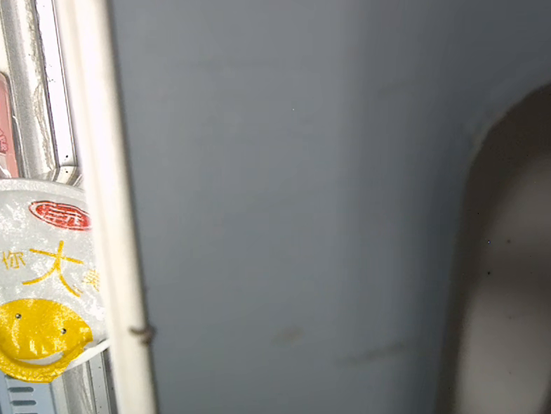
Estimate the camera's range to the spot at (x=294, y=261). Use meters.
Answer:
The depth is 0.063 m.
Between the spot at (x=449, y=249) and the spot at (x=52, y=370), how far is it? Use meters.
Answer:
My estimate is 0.221 m.
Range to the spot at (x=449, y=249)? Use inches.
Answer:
2.5 in.
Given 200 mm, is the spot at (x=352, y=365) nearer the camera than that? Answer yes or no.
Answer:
Yes
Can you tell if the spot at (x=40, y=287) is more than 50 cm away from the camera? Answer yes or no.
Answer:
No
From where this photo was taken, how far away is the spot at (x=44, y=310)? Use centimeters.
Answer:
About 22.7 cm.
